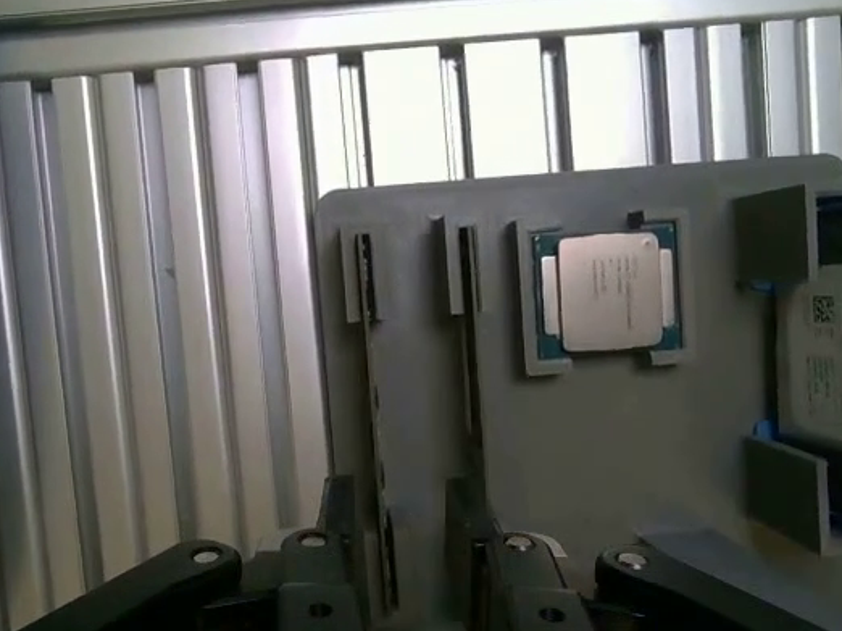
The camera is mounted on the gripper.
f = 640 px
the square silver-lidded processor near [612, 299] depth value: 23.0 centimeters
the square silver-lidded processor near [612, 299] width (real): 3.7 centimeters
